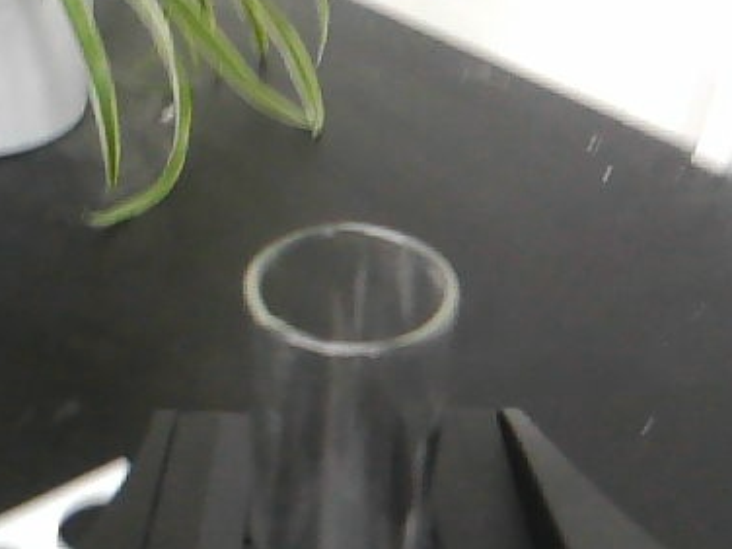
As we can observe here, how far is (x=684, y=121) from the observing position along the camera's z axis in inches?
28.51

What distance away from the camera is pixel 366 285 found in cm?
11.0

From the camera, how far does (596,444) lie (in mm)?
476

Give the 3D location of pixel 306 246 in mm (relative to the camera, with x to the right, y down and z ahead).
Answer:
(-7, -3, 106)

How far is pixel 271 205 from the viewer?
2.013 feet

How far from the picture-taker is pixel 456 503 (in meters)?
0.100

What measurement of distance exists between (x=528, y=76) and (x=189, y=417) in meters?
0.731

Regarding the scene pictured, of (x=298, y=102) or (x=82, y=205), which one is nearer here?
(x=82, y=205)

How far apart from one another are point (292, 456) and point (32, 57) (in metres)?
0.553

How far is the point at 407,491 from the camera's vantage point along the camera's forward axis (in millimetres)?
103

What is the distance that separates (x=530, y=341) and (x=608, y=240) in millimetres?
125

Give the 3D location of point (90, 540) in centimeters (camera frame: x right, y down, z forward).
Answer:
(-2.6, 2.5, 9.2)

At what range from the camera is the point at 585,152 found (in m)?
0.711

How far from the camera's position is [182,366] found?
0.486 meters

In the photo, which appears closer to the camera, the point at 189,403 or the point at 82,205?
the point at 189,403

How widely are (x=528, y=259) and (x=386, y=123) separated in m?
0.181

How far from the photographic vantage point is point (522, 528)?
0.319 feet

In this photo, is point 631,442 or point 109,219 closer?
point 631,442

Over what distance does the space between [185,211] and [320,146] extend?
127 mm

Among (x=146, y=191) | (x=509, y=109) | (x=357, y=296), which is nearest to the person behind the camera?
(x=357, y=296)

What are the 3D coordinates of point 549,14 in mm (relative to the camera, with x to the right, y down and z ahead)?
(148, -210, 771)

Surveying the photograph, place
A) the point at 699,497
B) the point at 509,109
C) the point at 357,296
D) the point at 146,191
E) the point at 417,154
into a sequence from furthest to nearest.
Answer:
the point at 509,109 > the point at 417,154 > the point at 146,191 > the point at 699,497 > the point at 357,296
